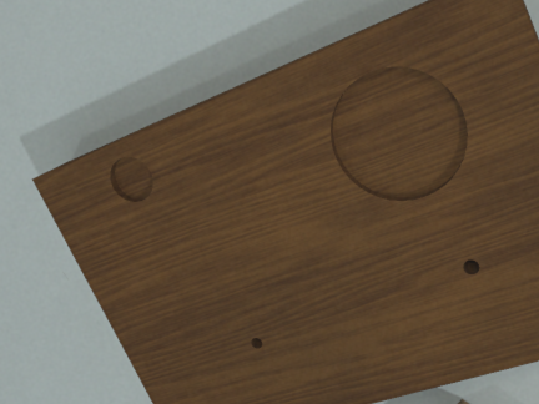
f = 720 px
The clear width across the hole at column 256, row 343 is 5 mm.
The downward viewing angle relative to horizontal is 63°.
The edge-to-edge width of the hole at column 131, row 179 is 19 mm.
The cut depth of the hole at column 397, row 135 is 4 mm.
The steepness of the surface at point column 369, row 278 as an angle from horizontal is 0°.
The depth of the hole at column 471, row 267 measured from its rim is 11 mm.
